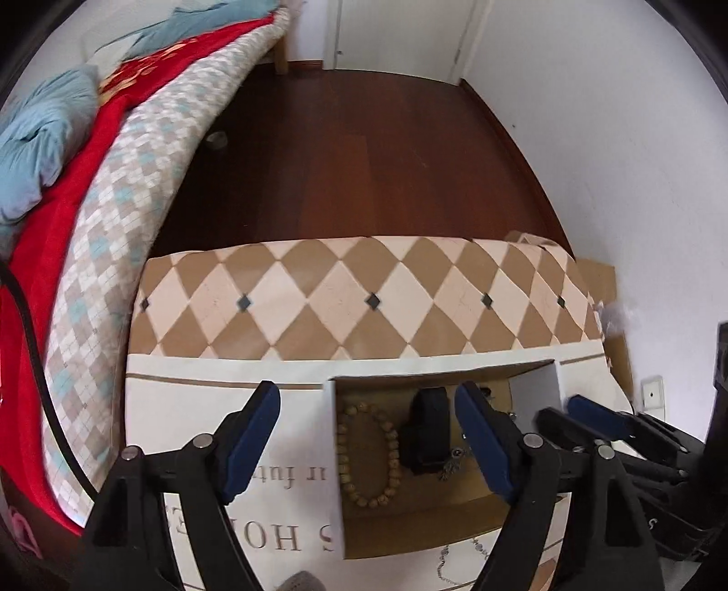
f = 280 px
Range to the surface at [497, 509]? The depth is 16.3 cm.
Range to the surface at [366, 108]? The depth is 114.1 cm.
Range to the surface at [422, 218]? The depth is 89.1 cm.
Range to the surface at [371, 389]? The depth is 21.5 cm.
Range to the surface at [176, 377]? The depth is 20.9 cm.
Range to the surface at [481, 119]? The depth is 127.8 cm.
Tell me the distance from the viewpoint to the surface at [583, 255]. 78.5 cm from the camera.
